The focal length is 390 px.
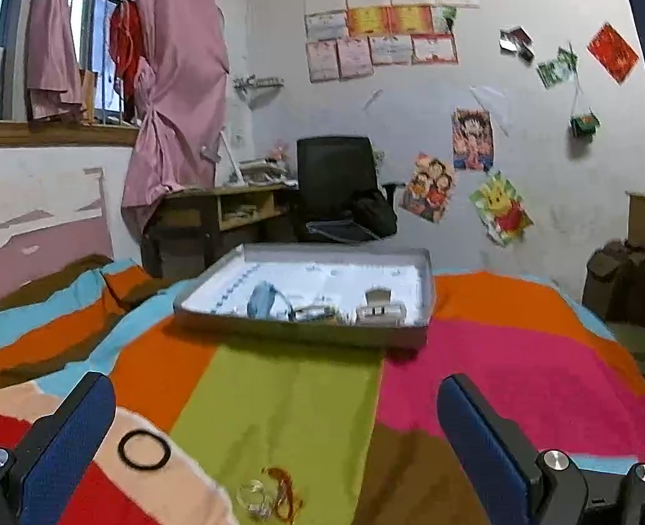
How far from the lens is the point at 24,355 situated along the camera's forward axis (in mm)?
632

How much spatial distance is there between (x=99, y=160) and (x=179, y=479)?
127.1 centimetres

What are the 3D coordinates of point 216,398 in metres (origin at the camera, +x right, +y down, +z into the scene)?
(-0.119, 0.157, 0.410)

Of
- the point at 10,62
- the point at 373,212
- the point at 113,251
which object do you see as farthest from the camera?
the point at 373,212

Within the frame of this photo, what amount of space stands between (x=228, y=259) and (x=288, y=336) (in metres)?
0.265

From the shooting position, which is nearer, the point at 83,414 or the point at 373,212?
the point at 83,414

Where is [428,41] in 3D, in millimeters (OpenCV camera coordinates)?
(687, -1340, 2016)

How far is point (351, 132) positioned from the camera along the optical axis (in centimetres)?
227.7

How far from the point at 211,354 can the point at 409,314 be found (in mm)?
266

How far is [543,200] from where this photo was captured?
2.028 metres

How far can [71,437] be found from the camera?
0.070 meters

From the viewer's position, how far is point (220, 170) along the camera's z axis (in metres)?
2.003

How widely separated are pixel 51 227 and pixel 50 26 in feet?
2.189

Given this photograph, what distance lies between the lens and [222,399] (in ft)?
1.350

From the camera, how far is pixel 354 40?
2.134 metres

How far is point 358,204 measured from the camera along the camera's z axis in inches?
73.42

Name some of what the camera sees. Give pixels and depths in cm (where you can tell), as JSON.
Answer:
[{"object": "bedspread", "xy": [289, 395], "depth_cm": 42.3}, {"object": "black ring", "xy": [143, 449]}, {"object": "grey tray", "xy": [301, 329], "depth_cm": 45.4}, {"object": "clear ring", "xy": [256, 498]}]

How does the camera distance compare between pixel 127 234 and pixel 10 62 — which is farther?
pixel 127 234
